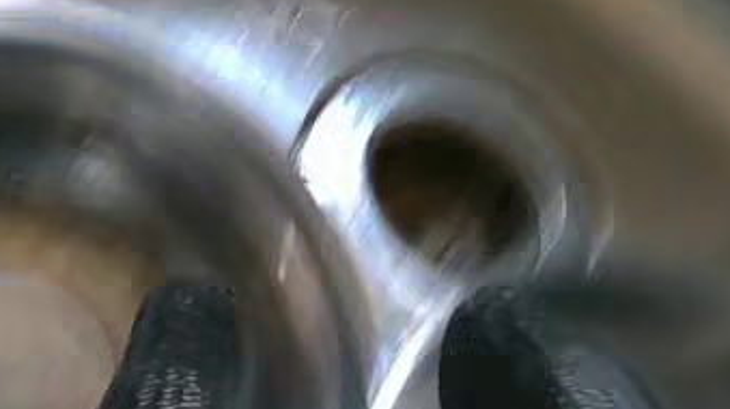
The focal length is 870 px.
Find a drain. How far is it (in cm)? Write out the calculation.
Location: (448, 196)
Edges: (385, 131), (504, 250)
Size in the image = √((504 − 385)² + (250 − 131)²) = 168 px
True size ≈ 5.4 cm
Depth = focal length × true size / size in the image = 870 × 5.4 / 168 = 28.0 cm
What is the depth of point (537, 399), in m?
0.073
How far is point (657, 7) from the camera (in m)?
0.307
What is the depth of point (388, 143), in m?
0.285
